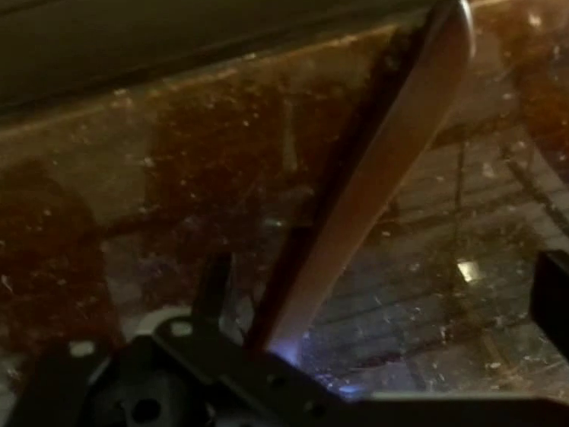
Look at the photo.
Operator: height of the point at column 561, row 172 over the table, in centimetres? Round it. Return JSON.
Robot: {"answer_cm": 0}
